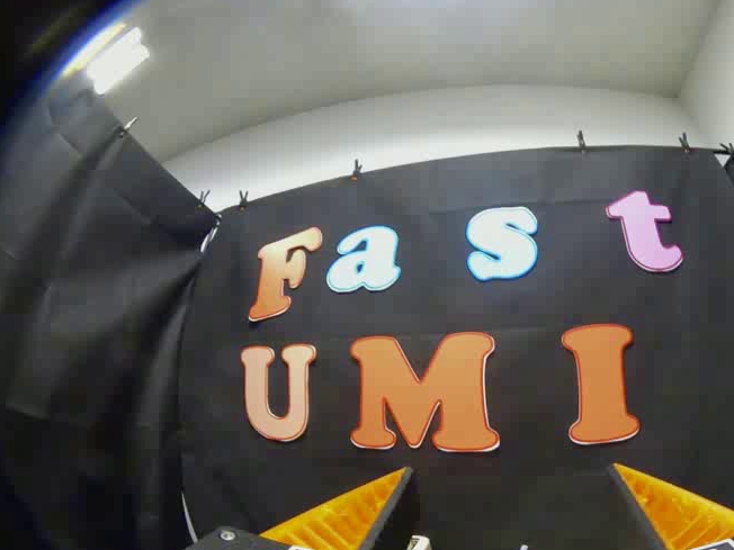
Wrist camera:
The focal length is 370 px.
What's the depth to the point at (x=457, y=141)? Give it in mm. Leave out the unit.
2083
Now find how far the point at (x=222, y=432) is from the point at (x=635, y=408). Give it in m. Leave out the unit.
1.121
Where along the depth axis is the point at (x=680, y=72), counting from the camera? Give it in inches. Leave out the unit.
60.7
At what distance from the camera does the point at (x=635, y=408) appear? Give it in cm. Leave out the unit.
52.6
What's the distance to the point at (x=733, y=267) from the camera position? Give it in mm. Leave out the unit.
559
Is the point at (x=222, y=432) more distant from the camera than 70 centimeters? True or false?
true
